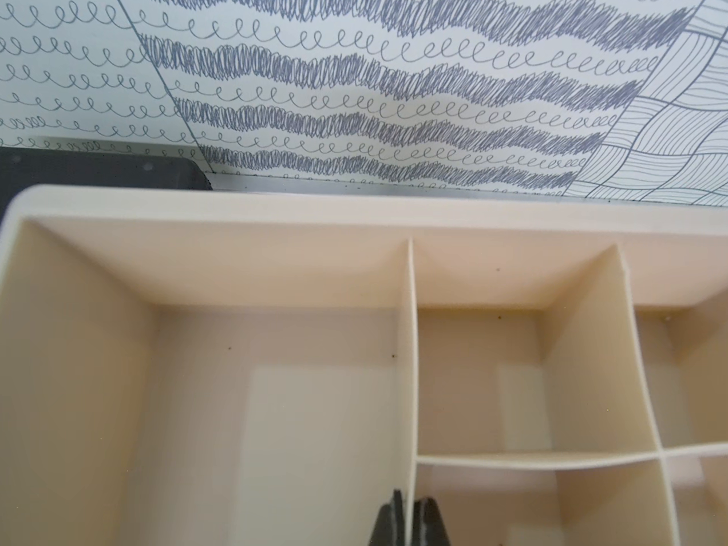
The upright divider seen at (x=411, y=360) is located 1.5in from the end effector's fingertips.
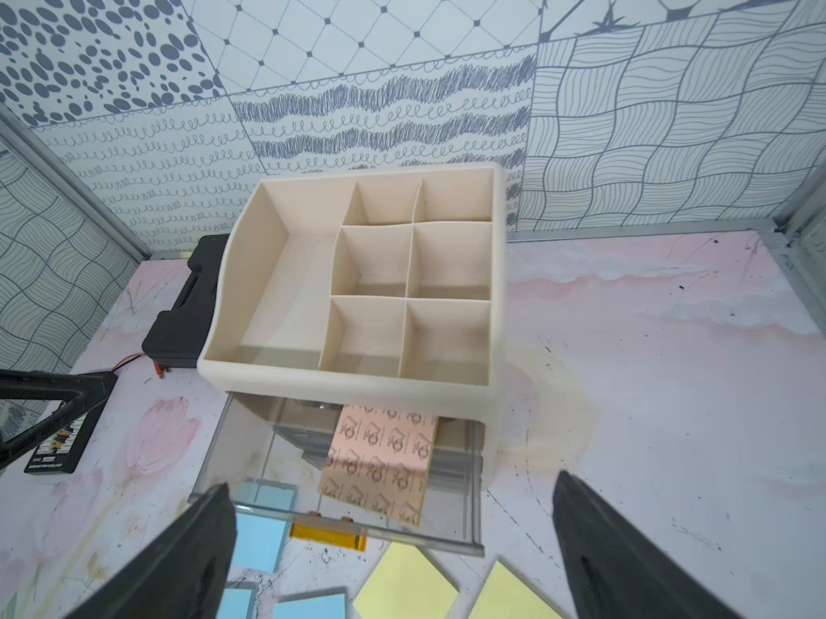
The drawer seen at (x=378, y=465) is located 6.8in from the end effector's fingertips.
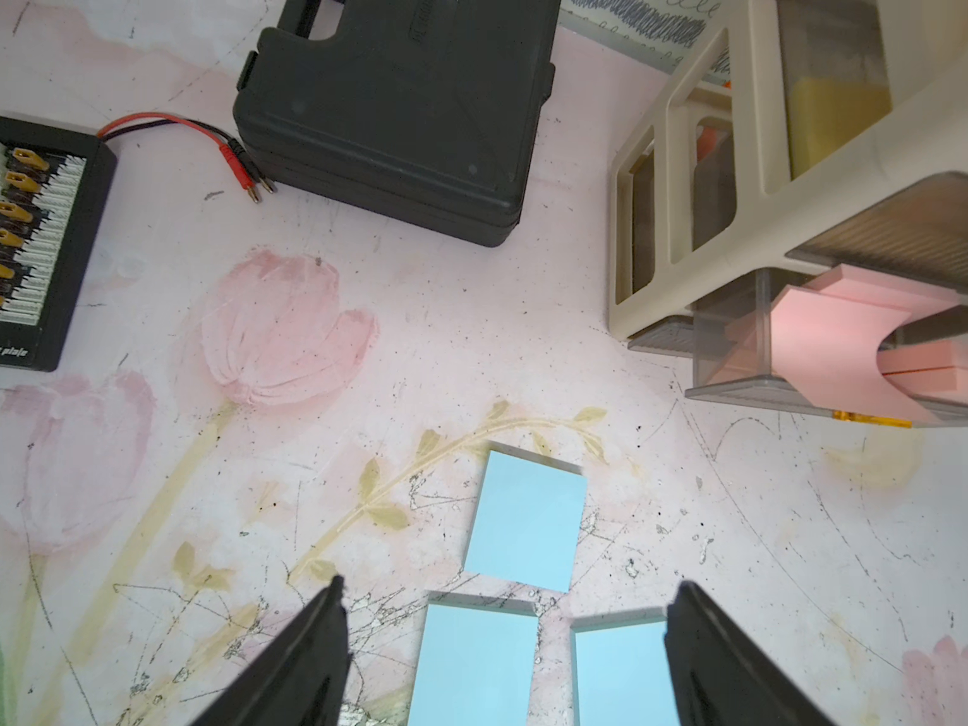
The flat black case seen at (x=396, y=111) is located 11.1in from the end effector's fingertips.
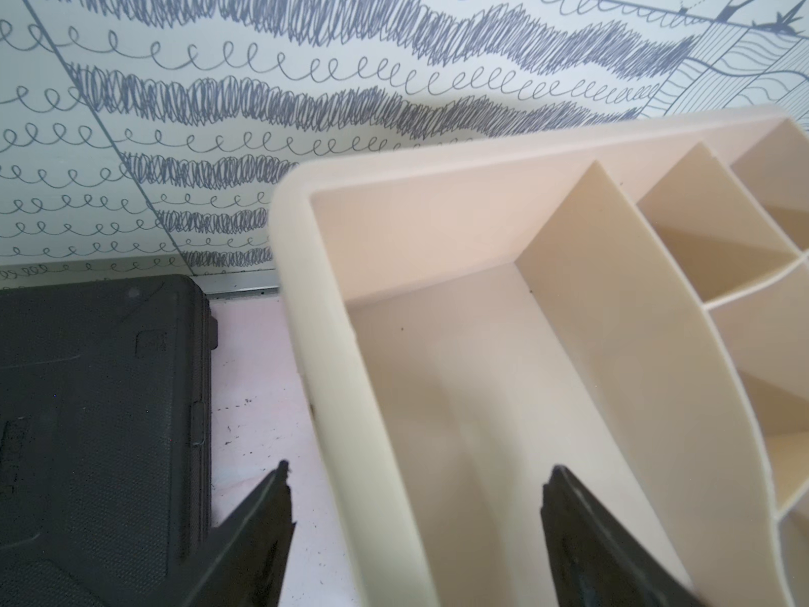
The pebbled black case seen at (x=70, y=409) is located 10.3in from the end effector's fingertips.
